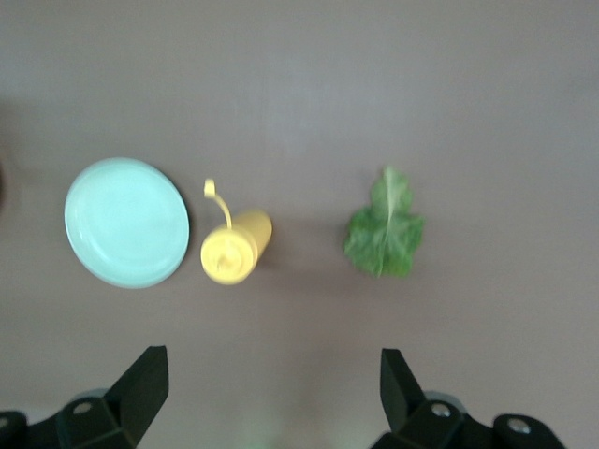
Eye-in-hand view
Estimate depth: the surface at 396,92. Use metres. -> About 0.524 metres.
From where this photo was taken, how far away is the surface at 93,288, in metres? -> About 0.612 metres.
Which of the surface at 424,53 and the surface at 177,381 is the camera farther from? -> The surface at 177,381.
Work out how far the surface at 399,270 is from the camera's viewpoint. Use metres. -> About 0.564 metres.
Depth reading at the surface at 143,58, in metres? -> About 0.534 metres.
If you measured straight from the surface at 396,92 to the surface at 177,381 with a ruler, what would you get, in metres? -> About 0.602 metres.
